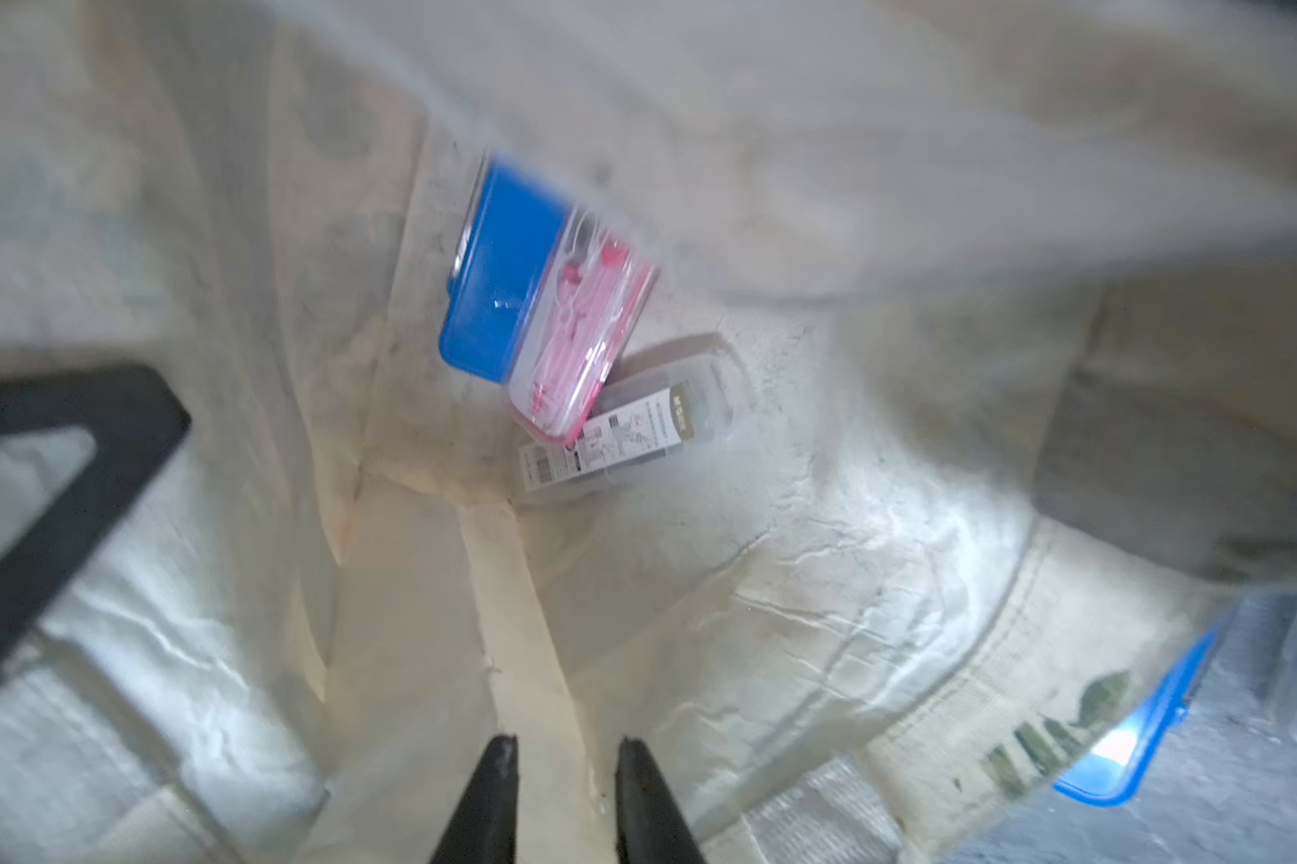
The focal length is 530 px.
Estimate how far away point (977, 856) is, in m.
0.217
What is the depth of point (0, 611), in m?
0.086
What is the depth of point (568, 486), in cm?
27.3
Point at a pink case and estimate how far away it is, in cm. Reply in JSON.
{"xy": [593, 336], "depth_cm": 24.2}
